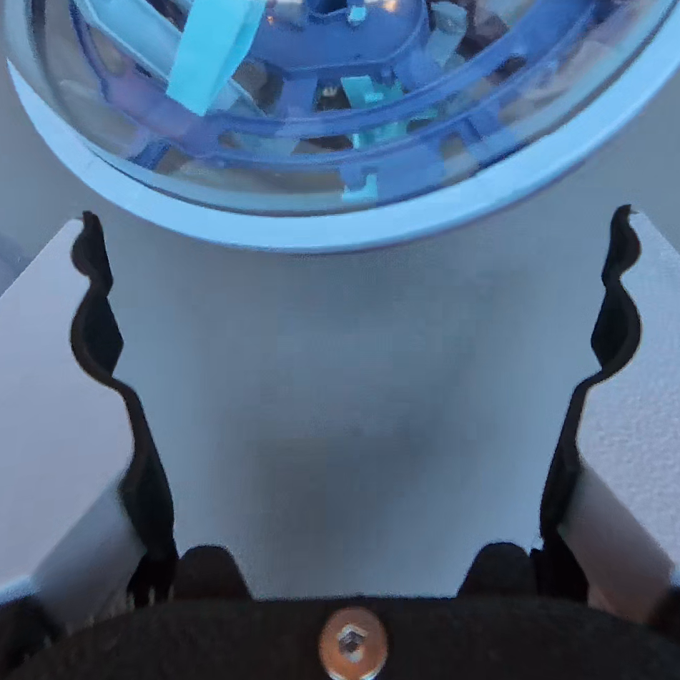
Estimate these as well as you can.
distance camera to the spot at 504,523 (cm): 18.0
distance camera to the spot at 593,263 (cm): 18.8
distance camera to the spot at 54,123 (cm): 12.6
